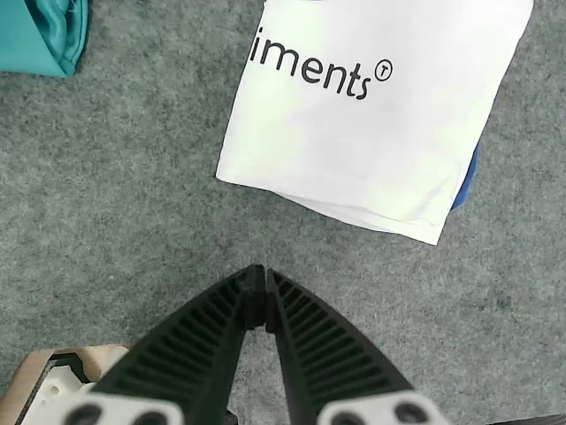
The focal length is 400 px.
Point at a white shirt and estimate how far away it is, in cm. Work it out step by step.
Location: (371, 116)
Endpoints: (249, 51), (484, 126)
Size in the image = √((484 - 249)² + (126 - 51)²) = 247 px
True size ≈ 13.9 cm
Depth = focal length · true size / size in the image = 400 · 13.9 / 247 = 22.5 cm
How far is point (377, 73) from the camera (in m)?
0.227
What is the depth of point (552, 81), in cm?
29.1
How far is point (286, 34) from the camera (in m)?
0.207
